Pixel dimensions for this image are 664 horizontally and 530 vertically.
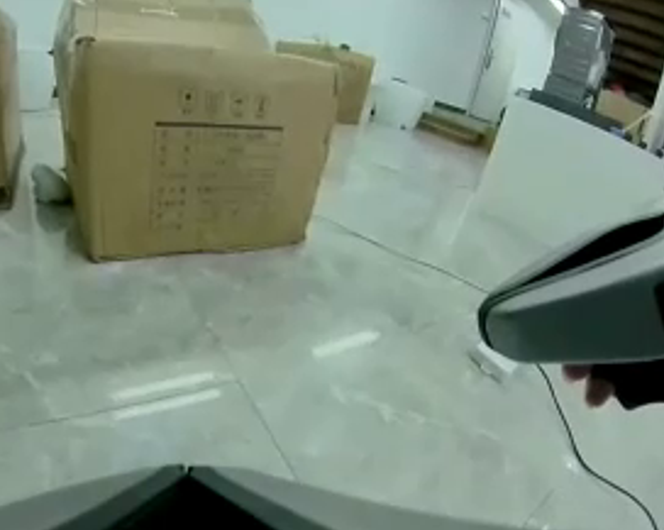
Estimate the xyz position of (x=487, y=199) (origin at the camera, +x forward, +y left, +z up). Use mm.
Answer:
(1990, -797, 332)

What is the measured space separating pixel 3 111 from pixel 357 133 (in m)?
2.822

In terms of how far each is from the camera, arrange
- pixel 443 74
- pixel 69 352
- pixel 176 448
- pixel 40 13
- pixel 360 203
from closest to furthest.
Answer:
pixel 176 448 → pixel 69 352 → pixel 360 203 → pixel 40 13 → pixel 443 74

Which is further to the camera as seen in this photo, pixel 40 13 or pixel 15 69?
pixel 40 13

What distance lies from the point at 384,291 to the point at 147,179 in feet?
1.944

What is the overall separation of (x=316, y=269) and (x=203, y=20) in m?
0.741

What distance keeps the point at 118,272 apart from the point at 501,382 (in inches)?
32.10

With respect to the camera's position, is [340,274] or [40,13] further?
[40,13]

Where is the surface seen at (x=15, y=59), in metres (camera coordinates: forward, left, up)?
(0.827, 0.946, 0.718)

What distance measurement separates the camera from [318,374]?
0.615m

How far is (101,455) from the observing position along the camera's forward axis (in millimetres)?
352

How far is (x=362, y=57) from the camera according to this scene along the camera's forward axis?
323.4 centimetres

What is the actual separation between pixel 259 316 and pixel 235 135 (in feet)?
1.192

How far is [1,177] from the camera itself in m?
0.694

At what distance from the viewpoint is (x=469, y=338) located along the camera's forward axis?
0.874m

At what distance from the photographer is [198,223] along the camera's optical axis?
30.27 inches

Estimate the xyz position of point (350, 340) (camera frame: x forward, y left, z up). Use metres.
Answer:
(0.721, -0.037, -0.142)

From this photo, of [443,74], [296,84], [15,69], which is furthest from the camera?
[443,74]

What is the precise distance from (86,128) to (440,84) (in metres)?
5.578

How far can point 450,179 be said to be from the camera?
2.447 m

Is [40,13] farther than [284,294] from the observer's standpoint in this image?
Yes

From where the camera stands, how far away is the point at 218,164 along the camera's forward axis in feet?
2.374

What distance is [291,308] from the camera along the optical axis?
0.748 metres
